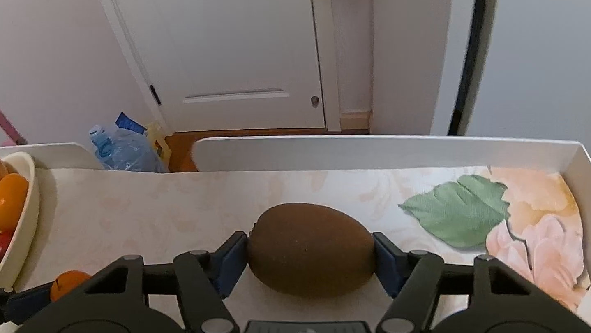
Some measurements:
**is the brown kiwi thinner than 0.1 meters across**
yes

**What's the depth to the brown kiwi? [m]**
0.116

